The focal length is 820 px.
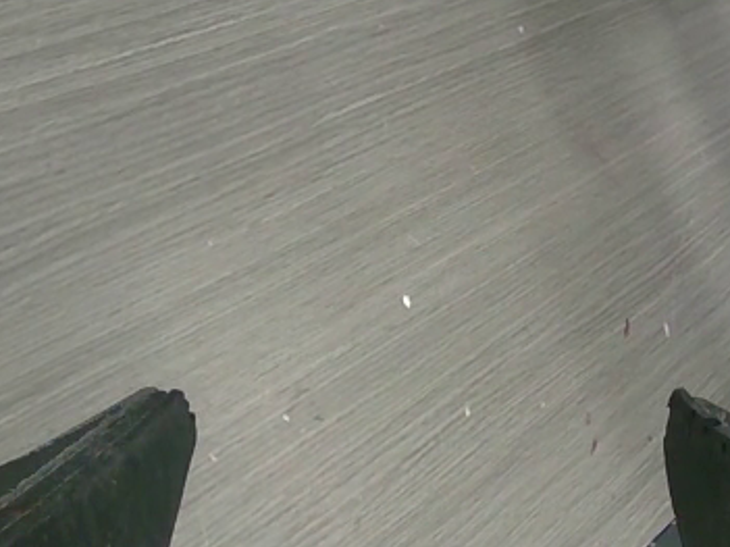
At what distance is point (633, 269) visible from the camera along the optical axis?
466 millimetres

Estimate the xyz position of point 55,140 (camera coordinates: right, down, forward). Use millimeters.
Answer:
(-113, -49, 314)

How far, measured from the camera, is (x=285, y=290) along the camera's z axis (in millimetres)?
351

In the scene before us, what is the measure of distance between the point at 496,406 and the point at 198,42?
21.5 cm

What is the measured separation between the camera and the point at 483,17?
433 mm

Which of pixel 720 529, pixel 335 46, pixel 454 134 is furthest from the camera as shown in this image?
pixel 454 134

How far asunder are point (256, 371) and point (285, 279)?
41mm

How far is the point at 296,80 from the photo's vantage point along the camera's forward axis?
0.370 metres

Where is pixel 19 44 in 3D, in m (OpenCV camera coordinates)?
(-0.125, -0.083, 0.312)

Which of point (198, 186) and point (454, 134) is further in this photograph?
point (454, 134)

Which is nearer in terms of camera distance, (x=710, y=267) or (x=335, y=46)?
(x=335, y=46)

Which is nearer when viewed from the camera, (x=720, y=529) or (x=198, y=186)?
(x=720, y=529)

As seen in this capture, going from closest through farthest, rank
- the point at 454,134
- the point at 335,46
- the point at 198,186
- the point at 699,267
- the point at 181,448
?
the point at 181,448 < the point at 198,186 < the point at 335,46 < the point at 454,134 < the point at 699,267

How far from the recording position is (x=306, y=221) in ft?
1.186

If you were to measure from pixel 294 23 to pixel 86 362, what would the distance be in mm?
174

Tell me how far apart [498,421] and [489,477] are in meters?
0.028

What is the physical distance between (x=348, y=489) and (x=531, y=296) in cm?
14.3

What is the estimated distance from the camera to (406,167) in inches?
15.47

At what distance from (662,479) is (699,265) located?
0.138 meters

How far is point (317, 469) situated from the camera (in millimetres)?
346

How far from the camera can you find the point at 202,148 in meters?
0.343

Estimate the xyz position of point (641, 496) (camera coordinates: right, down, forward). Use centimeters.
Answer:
(15.6, 12.6, 44.4)

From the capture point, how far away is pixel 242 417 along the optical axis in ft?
1.092
